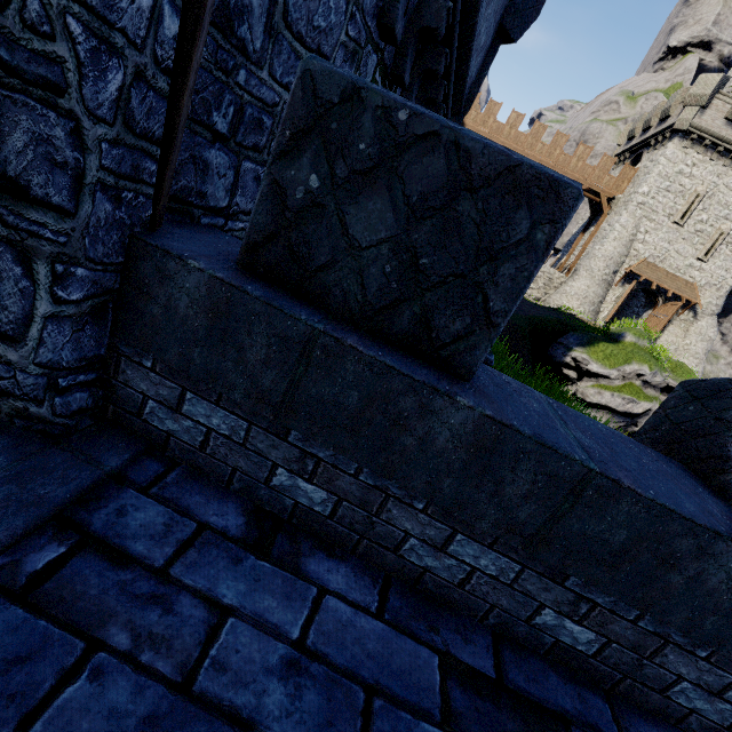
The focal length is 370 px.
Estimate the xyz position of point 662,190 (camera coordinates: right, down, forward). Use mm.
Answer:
(21781, -12884, 26859)

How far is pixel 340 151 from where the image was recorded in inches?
64.7

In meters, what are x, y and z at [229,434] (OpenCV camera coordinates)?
(-0.70, 0.35, 1.87)

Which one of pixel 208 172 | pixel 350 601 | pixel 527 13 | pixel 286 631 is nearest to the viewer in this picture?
pixel 286 631

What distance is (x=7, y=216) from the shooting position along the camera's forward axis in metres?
1.37

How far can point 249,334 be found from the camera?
1680 millimetres

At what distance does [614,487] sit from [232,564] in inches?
66.8

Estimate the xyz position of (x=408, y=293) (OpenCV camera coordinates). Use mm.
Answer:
(207, -351, 1769)

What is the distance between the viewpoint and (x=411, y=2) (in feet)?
12.9

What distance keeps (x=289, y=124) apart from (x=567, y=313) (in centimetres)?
2820

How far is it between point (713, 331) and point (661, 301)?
427 centimetres

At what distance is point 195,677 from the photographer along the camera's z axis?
1233 mm

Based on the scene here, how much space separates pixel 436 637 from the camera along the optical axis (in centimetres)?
175

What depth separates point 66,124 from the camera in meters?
1.26

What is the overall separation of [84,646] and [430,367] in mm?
1649

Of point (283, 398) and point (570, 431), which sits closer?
point (283, 398)

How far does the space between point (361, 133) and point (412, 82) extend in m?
4.66

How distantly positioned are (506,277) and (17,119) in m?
1.93

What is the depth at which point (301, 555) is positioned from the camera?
1825mm

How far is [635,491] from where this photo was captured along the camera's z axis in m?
1.57

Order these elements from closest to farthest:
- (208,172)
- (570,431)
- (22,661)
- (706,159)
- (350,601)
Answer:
(22,661), (350,601), (570,431), (208,172), (706,159)

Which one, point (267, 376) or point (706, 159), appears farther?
point (706, 159)

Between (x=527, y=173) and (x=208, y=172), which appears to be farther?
(x=208, y=172)
